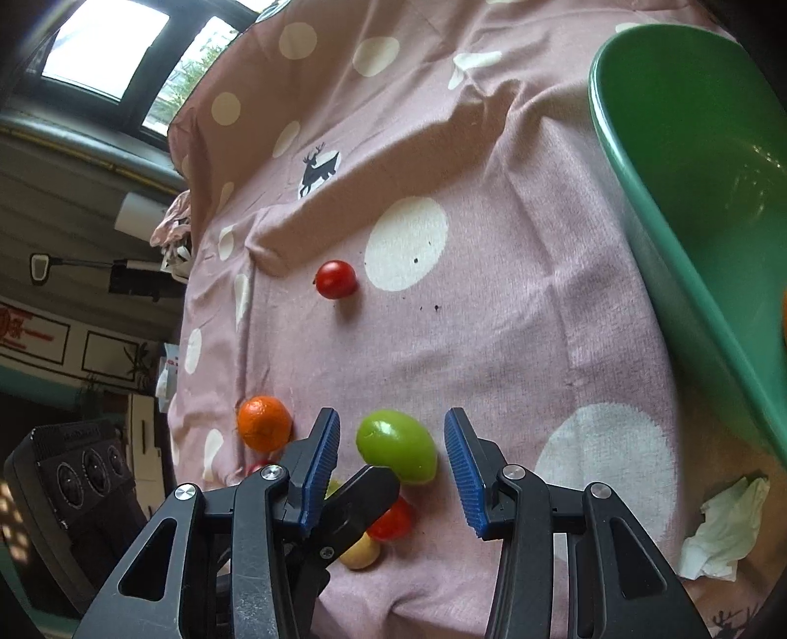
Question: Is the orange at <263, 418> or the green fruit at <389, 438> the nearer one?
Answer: the green fruit

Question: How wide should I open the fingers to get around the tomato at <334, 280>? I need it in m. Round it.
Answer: 0.03m

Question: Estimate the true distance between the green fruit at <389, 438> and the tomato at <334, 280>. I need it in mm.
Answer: 114mm

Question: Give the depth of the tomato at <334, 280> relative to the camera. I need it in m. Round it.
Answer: 0.20m

